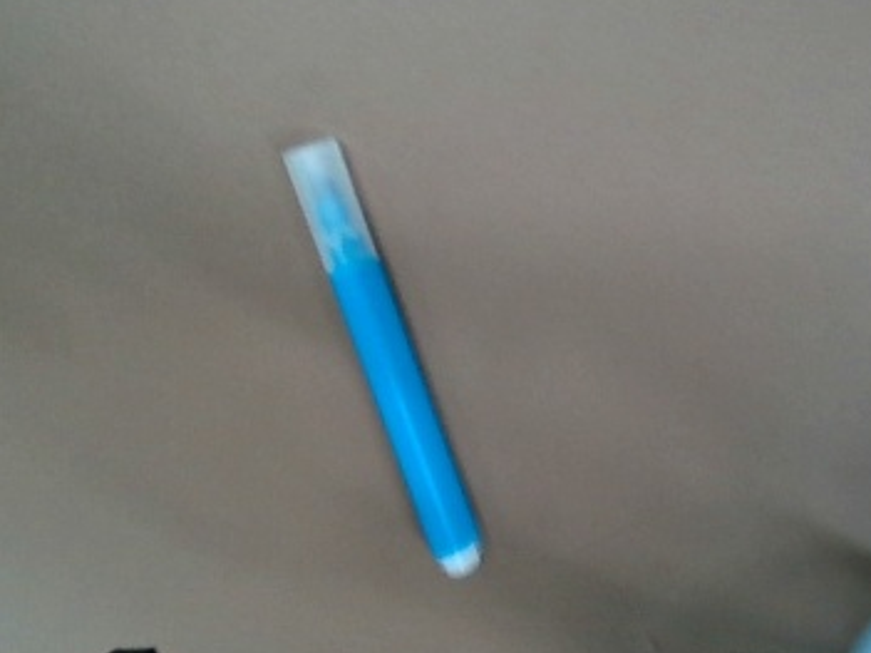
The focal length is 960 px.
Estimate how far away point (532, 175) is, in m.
0.269
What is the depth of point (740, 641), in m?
0.305
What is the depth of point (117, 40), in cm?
26.7
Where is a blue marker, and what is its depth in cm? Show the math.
Position in the image: (321, 175)
Endpoints: (308, 144), (468, 572)
Apparent size = sqrt((468 - 308)^2 + (572 - 144)^2) = 457 px
Actual size ≈ 13.5 cm
Distance = focal length * actual size / apparent size = 960 * 13.5 / 457 = 28.4 cm
